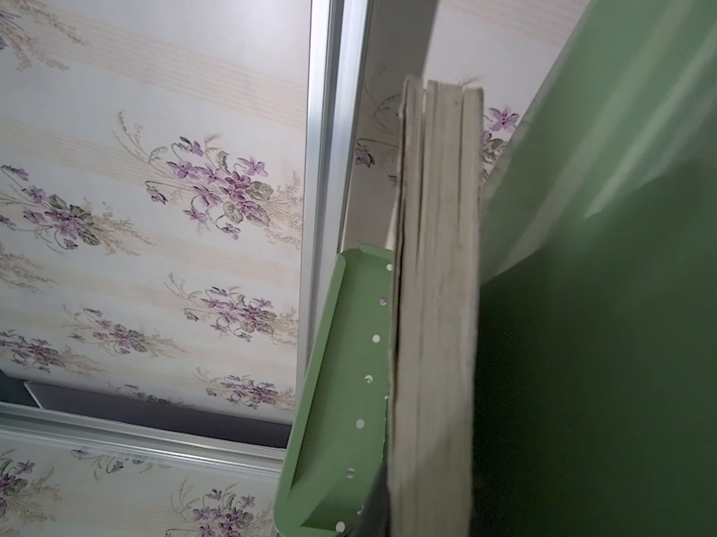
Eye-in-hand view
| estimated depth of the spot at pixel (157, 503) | 29 in |
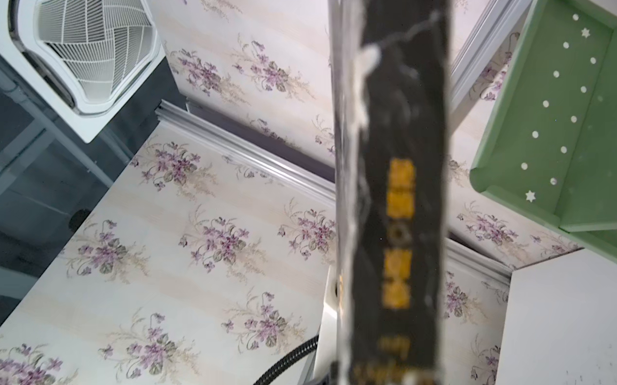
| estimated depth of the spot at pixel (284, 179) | 33 in |
